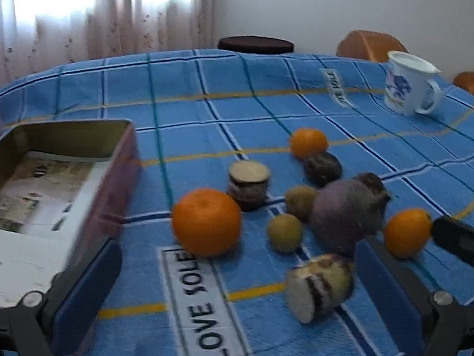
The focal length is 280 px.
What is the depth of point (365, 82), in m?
0.488
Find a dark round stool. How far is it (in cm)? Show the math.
Pixel: (248, 43)
Endpoints: (218, 41), (294, 48)
Apparent size = √((294 − 218)² + (48 − 41)²) = 76 px
Real size ≈ 58.4 cm
Depth = focal length × real size ÷ apparent size = 280 × 58.4 ÷ 76 = 215.2 cm
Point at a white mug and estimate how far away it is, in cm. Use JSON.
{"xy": [409, 83], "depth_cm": 40.3}
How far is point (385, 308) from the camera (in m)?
0.076
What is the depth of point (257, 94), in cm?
43.6
